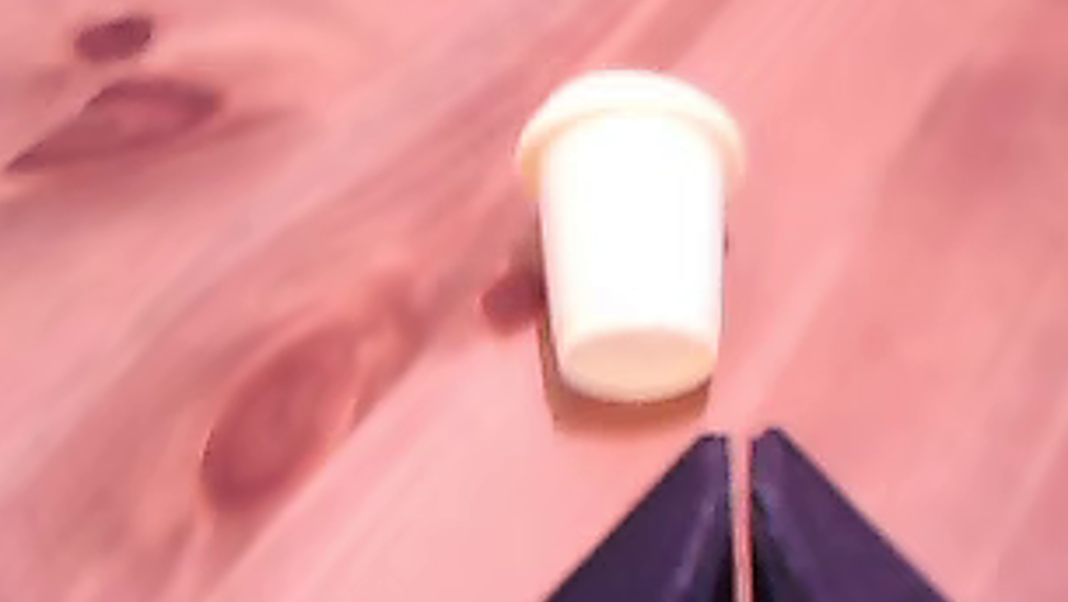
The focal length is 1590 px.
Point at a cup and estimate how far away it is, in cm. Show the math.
Position in the image: (635, 155)
Edge pixels: (632, 71), (632, 400)
Apparent size = 400 - 71 = 329 px
Real size ≈ 5.1 cm
Depth = focal length × real size / apparent size = 1590 × 5.1 / 329 = 24.6 cm
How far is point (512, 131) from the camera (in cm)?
29.2
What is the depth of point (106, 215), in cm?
27.9
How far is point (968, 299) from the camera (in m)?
0.26
